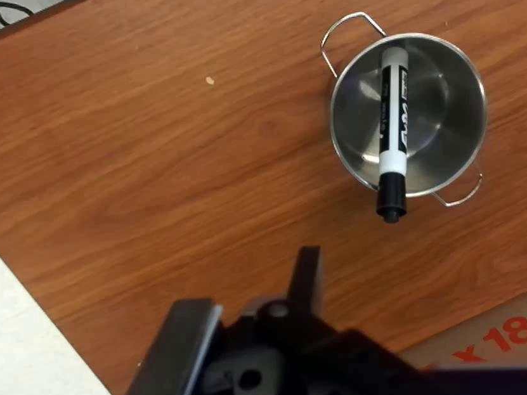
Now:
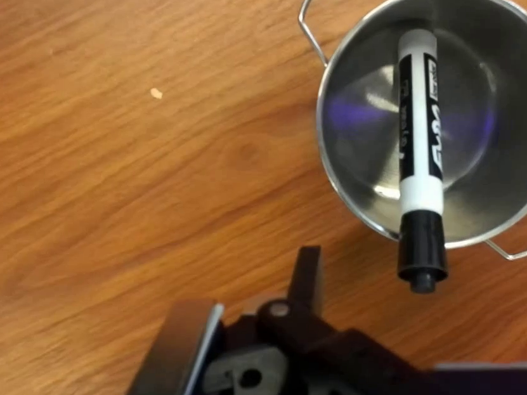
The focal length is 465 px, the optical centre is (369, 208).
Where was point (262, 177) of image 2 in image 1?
[281, 143]
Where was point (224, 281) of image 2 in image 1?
[251, 215]
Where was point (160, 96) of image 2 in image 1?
[212, 82]
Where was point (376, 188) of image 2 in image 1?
[363, 156]
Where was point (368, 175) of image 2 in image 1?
[358, 147]
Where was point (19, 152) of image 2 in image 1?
[110, 118]
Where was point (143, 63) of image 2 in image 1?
[201, 59]
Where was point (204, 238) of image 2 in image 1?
[238, 184]
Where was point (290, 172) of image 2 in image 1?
[301, 141]
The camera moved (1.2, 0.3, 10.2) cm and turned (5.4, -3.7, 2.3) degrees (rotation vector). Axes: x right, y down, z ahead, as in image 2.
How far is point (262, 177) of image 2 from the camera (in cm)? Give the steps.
Match in image 1: (281, 143)
Lens distortion: small
Corrected for the turn = (281, 143) rotated by (-5.4, 3.7, -2.3) degrees = (311, 191)
Shift in x = 311 - 262 = 49 px
Pixels from centre = 311 - 369 = -58 px
Depth = (focal length * move right - pixels from centre * move ahead) / shift = (465 * 1.2 - (-58) * 10.2) / 49 = (558 - (-591.6)) / 49 = 1149.6 / 49 = 23.5 cm
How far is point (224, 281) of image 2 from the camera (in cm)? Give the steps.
Match in image 1: (251, 215)
Lens distortion: small
Corrected for the turn = (251, 215) rotated by (-5.4, 3.7, -2.3) degrees = (283, 263)
Shift in x = 283 - 224 = 59 px
Pixels from centre = 283 - 369 = -86 px
Depth = (focal length * move right - pixels from centre * move ahead) / shift = (465 * 1.2 - (-86) * 10.2) / 59 = (558 - (-877.2)) / 59 = 1435.2 / 59 = 24.3 cm
